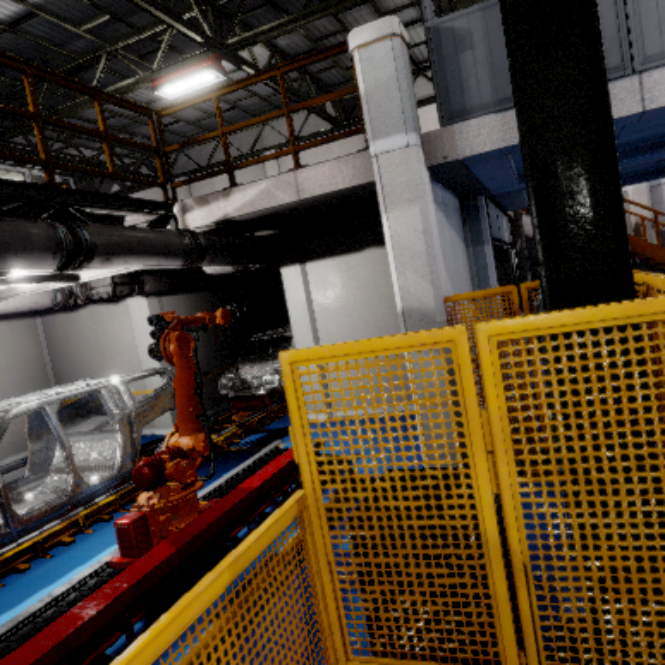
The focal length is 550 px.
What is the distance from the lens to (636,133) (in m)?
7.67

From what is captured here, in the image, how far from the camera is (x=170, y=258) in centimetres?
694

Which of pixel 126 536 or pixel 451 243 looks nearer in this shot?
pixel 126 536

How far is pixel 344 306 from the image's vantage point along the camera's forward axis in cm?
1106

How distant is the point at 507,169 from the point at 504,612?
6.52 meters

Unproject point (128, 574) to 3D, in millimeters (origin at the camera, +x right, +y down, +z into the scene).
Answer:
(-1618, 1921, 4324)

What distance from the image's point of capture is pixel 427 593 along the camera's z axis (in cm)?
274

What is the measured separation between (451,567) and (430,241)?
13.9ft

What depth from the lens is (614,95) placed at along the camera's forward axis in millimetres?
5800

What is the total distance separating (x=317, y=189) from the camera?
7.13 metres

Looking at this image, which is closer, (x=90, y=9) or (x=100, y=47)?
(x=90, y=9)

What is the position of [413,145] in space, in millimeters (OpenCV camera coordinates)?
(924, -2134, 6329)

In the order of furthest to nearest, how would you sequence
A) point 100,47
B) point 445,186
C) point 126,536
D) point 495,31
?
point 100,47 > point 445,186 > point 495,31 > point 126,536

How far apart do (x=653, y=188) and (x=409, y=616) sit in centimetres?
1682

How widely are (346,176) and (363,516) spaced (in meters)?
5.07

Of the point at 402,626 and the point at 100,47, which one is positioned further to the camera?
the point at 100,47

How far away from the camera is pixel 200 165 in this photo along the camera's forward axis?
21187 millimetres

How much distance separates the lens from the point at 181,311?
45.5 feet

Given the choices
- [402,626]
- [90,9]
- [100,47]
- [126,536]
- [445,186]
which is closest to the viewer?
[402,626]

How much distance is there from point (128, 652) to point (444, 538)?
1703 mm

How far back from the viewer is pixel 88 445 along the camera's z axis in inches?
339

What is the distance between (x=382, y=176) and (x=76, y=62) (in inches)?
419

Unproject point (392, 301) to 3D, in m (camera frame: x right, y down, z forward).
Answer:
(1.17, -0.59, 10.69)
